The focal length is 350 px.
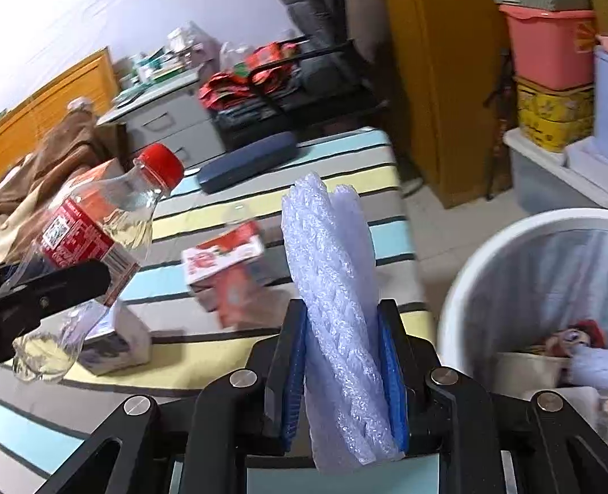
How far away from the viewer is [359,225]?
130 mm

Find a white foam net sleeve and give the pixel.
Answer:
[340,314]

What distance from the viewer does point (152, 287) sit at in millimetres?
343

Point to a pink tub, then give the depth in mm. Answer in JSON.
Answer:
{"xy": [551, 46], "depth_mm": 543}

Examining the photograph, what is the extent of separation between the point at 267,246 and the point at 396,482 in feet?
0.79

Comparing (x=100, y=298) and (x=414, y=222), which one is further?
(x=414, y=222)

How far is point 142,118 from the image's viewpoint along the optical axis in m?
1.03

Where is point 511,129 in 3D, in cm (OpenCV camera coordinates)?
(60.0, -33.9, 85.2)

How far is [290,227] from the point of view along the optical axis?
13.3cm

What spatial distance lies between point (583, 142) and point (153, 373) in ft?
3.14

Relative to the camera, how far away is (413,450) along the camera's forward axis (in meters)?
0.07

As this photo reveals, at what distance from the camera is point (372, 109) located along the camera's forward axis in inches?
35.42

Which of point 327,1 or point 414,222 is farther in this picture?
point 414,222

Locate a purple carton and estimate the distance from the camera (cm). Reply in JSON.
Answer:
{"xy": [117, 343], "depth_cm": 24.3}

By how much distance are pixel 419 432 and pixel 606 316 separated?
328 millimetres

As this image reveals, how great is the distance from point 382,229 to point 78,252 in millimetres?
241

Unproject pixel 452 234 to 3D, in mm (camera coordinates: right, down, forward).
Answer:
(439, -35, 977)

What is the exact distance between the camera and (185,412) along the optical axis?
7.3 centimetres

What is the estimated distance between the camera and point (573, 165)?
636 millimetres

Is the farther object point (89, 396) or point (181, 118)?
point (181, 118)

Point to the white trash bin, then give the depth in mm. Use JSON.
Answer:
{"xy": [596, 223], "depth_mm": 216}
